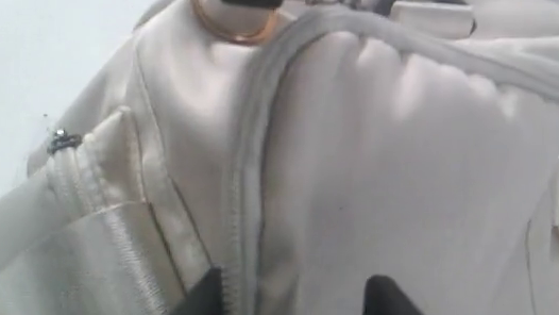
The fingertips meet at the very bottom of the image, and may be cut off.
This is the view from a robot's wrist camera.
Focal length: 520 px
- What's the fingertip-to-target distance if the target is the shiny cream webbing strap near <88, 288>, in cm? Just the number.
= 6.7
